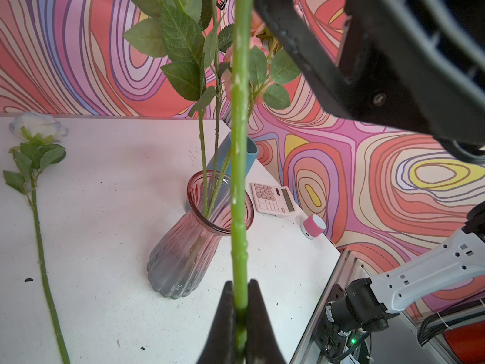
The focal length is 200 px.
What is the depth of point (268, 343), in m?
0.062
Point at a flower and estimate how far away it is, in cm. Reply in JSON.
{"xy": [37, 128], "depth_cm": 39.7}
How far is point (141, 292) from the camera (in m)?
0.343
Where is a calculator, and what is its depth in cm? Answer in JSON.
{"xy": [273, 201], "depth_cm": 68.1}
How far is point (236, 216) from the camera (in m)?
0.066
